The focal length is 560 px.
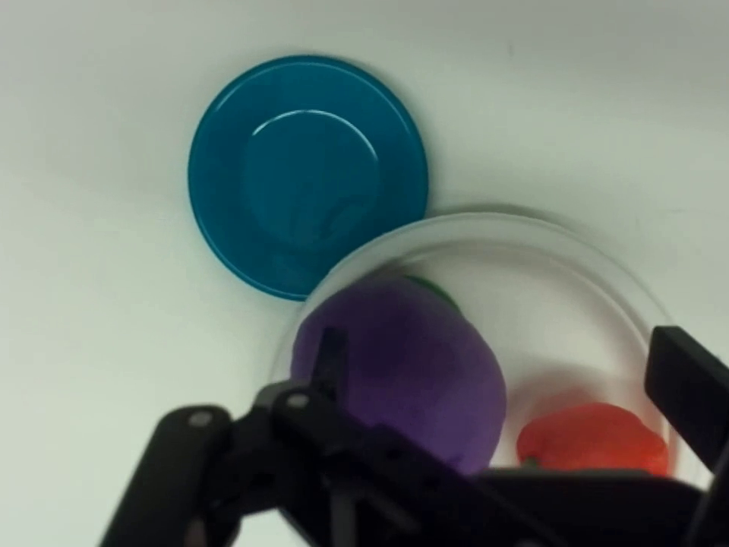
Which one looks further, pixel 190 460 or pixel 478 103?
pixel 478 103

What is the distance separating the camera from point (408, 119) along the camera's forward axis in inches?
8.86

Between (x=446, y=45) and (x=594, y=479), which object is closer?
(x=594, y=479)

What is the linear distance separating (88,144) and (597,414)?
0.241m

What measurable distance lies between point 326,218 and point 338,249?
0.046ft

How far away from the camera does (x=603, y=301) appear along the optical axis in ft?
0.768

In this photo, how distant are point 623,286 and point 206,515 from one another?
0.201m

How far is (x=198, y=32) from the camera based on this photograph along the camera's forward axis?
0.239 metres

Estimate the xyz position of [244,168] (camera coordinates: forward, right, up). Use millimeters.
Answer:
(237, -50, 44)

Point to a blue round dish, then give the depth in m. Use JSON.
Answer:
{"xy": [310, 175], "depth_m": 0.235}

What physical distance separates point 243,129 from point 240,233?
4.3 centimetres

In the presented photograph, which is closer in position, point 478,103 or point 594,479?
point 594,479

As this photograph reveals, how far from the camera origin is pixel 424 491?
0.083m

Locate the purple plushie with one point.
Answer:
(424, 357)

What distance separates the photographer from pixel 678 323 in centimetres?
23.3

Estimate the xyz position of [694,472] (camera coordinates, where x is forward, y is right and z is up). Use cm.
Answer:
(23.4, 14.2, -8.6)

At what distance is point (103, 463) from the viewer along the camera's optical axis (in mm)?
258

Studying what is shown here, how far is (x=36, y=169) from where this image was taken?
0.248 m

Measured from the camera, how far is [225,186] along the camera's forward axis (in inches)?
9.33
